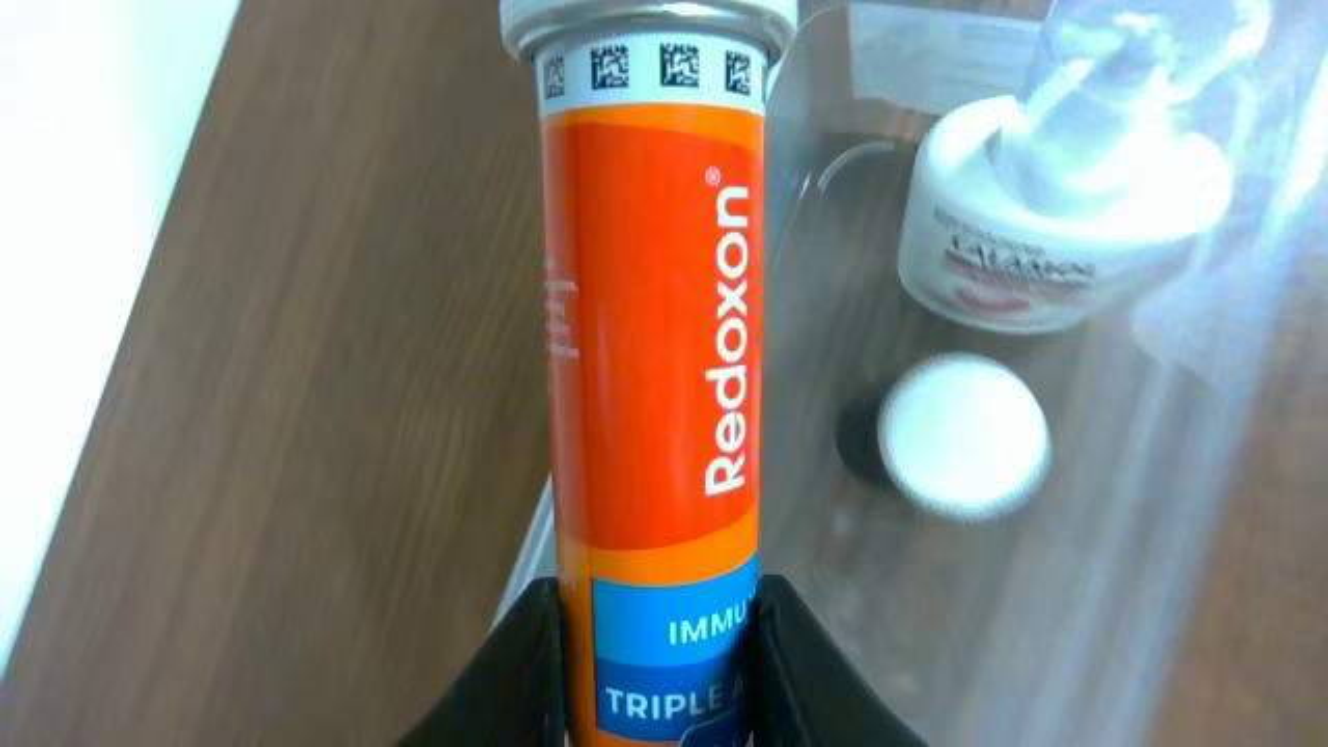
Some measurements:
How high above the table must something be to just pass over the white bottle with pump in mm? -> 118 mm
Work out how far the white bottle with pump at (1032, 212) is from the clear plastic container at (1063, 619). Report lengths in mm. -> 140 mm
